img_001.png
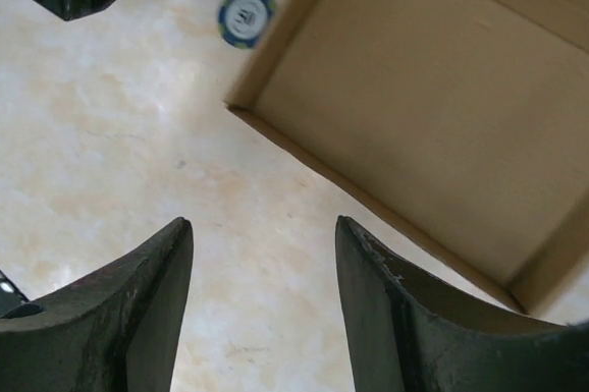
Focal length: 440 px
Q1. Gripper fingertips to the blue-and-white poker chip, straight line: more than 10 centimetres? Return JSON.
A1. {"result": true}

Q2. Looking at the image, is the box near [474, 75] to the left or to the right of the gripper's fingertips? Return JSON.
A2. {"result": "right"}

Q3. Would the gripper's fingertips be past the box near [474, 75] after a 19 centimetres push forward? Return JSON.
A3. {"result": true}

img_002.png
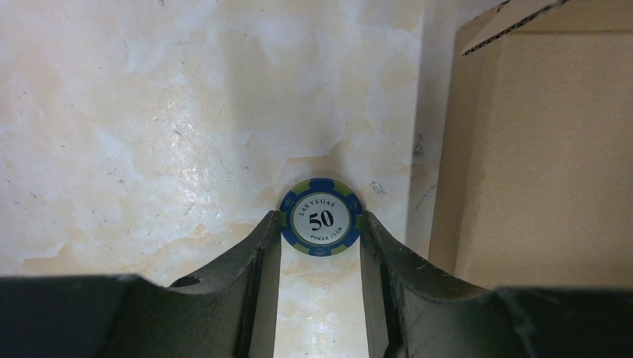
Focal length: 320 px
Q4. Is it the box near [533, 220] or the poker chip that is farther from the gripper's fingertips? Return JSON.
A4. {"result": "box"}

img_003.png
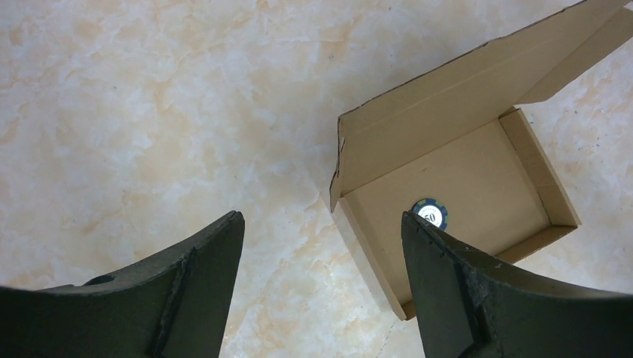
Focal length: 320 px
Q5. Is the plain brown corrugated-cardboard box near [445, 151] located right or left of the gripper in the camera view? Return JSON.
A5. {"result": "right"}

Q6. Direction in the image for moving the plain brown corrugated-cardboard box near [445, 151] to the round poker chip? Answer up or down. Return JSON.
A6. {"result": "down"}

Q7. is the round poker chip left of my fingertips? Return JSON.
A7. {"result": false}

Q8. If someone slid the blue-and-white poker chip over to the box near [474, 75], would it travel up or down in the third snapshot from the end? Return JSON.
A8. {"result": "down"}

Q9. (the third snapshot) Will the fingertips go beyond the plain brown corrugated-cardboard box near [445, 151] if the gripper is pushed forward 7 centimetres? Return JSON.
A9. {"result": false}

